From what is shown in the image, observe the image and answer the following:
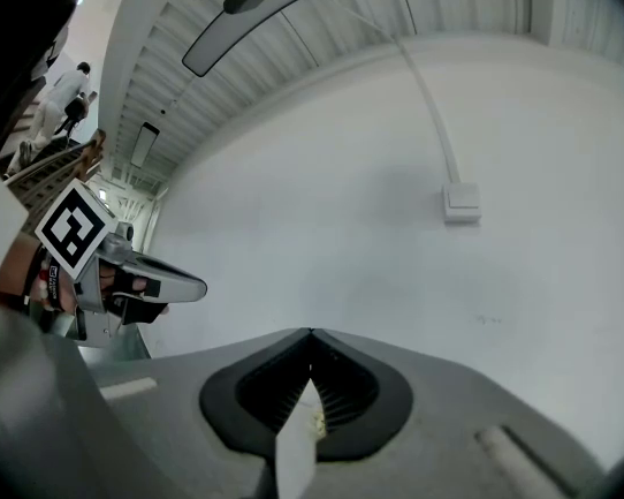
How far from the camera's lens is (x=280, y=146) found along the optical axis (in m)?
0.772

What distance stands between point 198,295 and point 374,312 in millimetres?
373

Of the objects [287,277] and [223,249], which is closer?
[287,277]

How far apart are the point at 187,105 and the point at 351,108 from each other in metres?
1.800

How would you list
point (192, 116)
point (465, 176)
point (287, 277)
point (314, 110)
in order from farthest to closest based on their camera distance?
1. point (192, 116)
2. point (314, 110)
3. point (287, 277)
4. point (465, 176)

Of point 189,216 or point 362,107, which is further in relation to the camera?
point 189,216

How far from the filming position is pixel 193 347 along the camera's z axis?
0.781 meters

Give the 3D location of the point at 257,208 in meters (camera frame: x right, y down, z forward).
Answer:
(-0.241, -0.182, 0.734)

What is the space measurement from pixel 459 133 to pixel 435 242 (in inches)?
14.15

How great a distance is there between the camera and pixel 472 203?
293mm

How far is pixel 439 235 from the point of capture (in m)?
0.359

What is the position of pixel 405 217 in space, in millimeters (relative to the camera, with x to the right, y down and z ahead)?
(242, -82, 410)

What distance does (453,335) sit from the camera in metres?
0.295

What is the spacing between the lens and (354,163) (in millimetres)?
529

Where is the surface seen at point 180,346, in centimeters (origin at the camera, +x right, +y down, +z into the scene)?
(-83.6, 62.0, 87.5)

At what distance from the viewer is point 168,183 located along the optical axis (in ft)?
7.350

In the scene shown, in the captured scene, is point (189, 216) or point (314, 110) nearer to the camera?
point (314, 110)

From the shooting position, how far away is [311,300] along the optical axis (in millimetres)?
496

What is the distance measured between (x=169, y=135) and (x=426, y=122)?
2.720 metres

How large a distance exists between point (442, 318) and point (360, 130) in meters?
0.639

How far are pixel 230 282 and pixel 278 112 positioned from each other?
3.385 ft

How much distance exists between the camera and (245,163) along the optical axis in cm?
91.0

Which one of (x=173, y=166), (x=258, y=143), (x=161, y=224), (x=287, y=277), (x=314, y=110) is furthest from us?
(x=173, y=166)
